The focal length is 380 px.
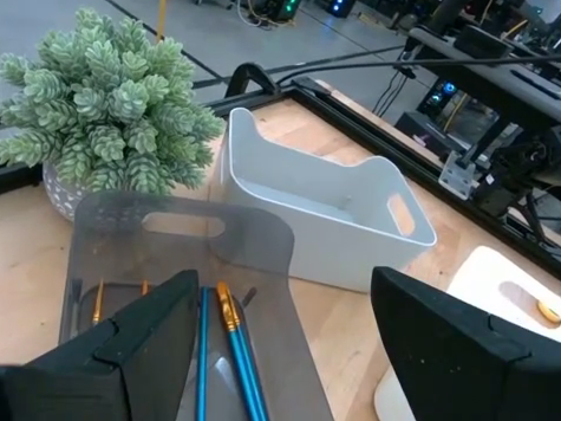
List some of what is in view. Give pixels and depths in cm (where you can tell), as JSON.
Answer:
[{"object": "brown tray", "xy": [180, 250], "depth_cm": 27.0}, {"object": "green plant", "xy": [109, 96], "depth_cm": 22.0}, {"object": "pale blue-grey tray", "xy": [321, 215]}]

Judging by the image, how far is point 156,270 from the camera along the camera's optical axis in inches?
10.89

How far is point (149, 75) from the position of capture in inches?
9.66

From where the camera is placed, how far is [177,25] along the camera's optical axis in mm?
3166

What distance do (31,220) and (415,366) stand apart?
0.947 feet

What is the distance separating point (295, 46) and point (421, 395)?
14.289ft

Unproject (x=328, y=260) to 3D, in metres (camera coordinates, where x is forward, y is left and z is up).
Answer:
(0.338, -0.041, -0.044)

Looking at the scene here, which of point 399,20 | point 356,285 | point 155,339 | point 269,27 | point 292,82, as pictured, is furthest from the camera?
point 399,20

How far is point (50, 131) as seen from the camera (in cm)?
22.5

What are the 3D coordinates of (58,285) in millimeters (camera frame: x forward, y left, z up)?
(248, 152, -51)

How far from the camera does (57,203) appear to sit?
0.883 ft

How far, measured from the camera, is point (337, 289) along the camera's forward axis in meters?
0.37

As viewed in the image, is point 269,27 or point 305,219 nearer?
point 305,219

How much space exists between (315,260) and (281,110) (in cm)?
35.0

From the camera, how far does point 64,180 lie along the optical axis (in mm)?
221

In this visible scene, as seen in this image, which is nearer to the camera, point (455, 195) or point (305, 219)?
point (305, 219)

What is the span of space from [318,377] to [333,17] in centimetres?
592.1

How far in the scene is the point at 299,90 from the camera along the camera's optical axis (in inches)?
26.47
